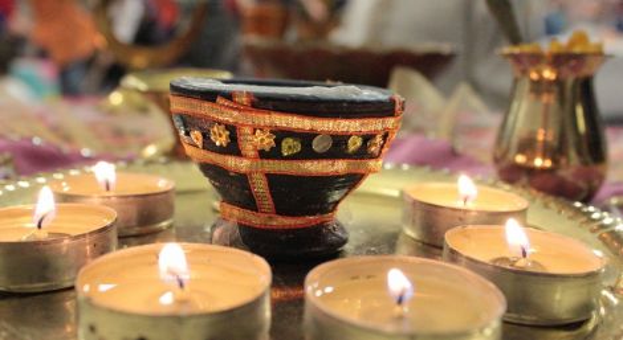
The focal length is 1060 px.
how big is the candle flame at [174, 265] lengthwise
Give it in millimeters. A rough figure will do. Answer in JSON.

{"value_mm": 11}

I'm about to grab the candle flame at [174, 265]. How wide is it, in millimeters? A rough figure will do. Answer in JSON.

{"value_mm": 7}

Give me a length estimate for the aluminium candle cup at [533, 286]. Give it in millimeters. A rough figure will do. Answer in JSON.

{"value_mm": 40}

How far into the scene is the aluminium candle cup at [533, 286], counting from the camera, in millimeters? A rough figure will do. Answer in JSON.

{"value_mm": 259}

